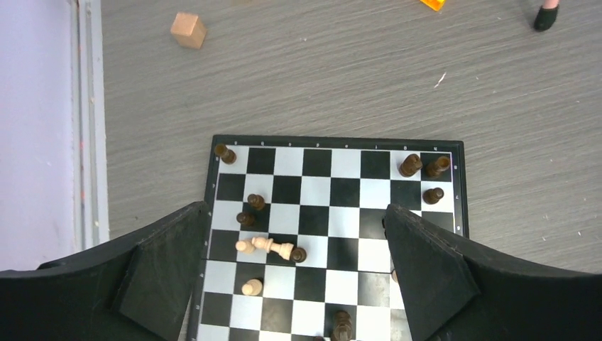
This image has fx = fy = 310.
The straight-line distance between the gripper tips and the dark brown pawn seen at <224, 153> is 0.20 metres.
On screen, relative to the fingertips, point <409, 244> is lower.
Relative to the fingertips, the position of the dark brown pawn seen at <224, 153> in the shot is higher.
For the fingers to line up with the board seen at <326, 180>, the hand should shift 0.03 metres to the right.
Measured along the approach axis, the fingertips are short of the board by 0.12 metres.
